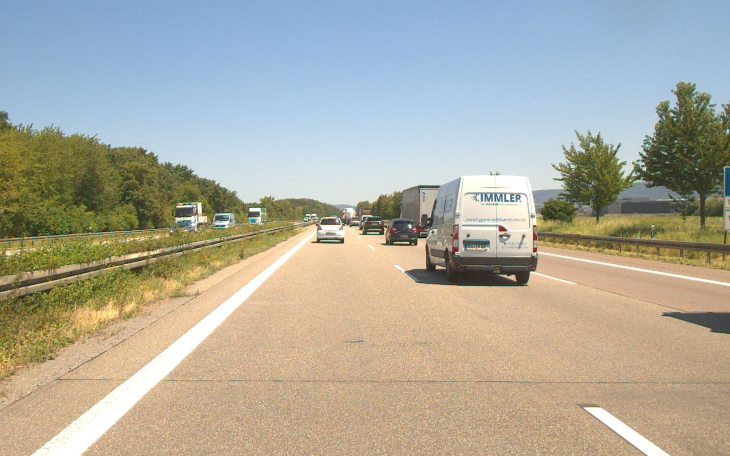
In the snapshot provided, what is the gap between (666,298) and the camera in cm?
1400

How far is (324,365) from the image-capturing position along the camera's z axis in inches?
290

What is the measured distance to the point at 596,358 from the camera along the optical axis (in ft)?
26.0

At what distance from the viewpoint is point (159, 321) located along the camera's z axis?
1027cm

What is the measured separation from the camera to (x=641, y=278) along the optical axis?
1858 centimetres

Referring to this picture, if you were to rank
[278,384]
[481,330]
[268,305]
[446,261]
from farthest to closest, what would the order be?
[446,261]
[268,305]
[481,330]
[278,384]

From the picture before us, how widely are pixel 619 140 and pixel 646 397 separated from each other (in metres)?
48.2

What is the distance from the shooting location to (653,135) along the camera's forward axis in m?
39.7

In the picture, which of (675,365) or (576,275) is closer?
(675,365)

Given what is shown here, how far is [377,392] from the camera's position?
20.6ft

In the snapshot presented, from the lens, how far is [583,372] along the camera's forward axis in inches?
283

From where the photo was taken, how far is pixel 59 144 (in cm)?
7389

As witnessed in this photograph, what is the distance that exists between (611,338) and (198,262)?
43.2 ft

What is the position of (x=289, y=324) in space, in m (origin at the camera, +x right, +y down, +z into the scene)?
(-1.05, 1.28, 10.10)

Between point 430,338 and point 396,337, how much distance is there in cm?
46

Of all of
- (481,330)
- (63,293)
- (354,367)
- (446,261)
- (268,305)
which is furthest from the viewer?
(446,261)

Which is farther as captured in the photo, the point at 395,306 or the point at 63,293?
the point at 395,306

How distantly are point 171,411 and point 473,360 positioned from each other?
346 cm

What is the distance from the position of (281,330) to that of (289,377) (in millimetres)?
2812

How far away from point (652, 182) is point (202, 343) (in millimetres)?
35923

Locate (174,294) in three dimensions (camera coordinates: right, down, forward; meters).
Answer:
(-3.71, 1.24, 14.05)

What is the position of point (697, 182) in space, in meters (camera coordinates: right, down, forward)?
(17.32, -2.27, 38.10)

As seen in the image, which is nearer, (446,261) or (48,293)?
(48,293)
